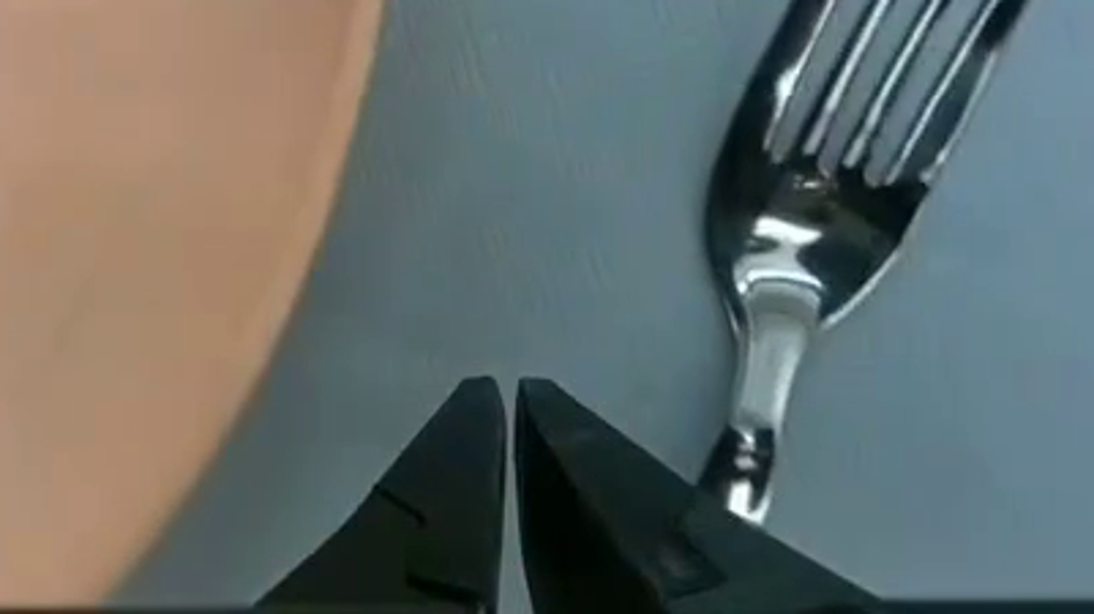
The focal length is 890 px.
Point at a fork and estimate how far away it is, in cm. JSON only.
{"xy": [817, 189], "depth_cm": 12.7}
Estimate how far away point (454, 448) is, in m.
0.083
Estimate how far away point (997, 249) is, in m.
0.131
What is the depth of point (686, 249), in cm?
13.3
